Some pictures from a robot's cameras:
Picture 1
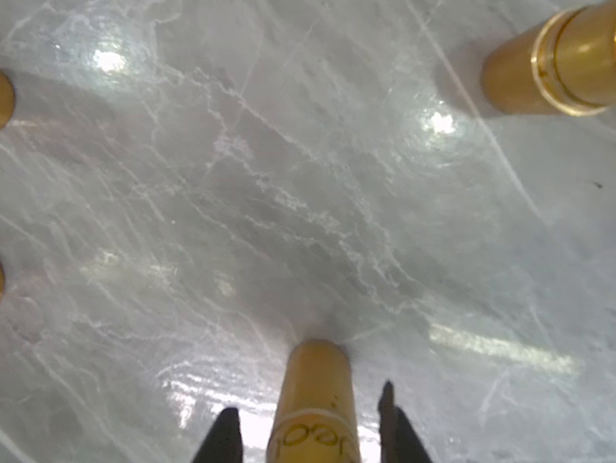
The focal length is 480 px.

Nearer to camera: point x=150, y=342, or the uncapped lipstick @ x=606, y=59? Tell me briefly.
The nearer one is the uncapped lipstick @ x=606, y=59.
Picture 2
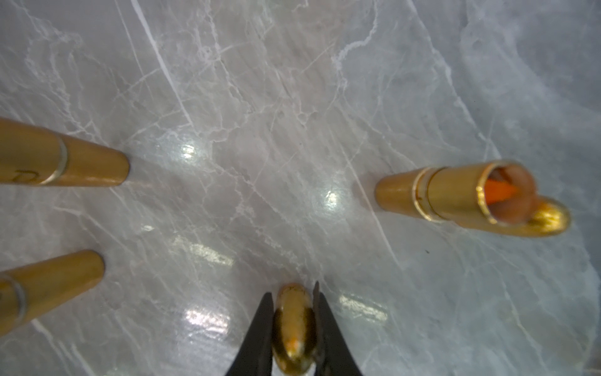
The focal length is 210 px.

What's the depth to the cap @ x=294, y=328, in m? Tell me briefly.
It's 0.077 m away.
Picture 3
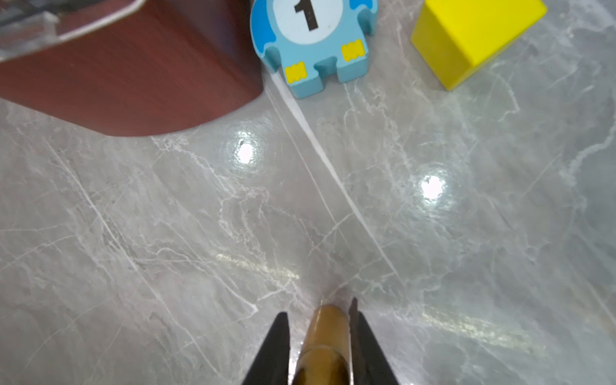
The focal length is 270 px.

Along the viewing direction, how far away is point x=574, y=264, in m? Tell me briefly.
0.111 m from the camera.
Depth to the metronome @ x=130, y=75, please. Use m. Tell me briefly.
The depth is 0.094 m.
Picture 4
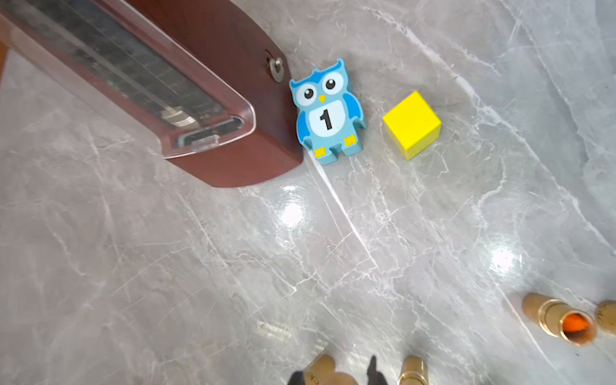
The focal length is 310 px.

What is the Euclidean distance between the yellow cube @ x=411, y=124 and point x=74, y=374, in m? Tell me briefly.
0.382 m
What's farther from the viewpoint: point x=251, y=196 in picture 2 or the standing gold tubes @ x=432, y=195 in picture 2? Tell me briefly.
Point x=251, y=196 in picture 2.
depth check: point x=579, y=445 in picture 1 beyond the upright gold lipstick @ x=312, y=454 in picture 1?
Yes.
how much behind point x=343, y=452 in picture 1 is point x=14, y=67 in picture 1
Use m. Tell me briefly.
Point x=14, y=67 in picture 1 is farther by 0.036 m.
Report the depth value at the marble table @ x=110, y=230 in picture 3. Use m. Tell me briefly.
I'd estimate 0.152 m.
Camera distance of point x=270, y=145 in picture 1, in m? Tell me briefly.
Its depth is about 0.129 m.
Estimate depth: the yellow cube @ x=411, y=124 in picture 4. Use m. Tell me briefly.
Maybe 0.214 m.
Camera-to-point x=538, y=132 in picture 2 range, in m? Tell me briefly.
Close to 0.117 m.
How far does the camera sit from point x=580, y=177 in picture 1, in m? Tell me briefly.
I'd estimate 0.127 m.
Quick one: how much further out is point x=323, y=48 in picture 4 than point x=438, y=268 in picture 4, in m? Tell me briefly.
Roughly 0.062 m.
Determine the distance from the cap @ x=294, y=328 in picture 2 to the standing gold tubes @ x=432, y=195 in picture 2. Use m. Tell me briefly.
That's roughly 0.065 m.
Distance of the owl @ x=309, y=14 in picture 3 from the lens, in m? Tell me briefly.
It's about 0.109 m away.
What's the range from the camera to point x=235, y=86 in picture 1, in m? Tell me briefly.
Somewhere near 0.127 m.
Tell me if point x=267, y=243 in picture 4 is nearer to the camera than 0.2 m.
No.
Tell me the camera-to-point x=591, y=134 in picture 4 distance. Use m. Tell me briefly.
Roughly 0.198 m from the viewpoint.
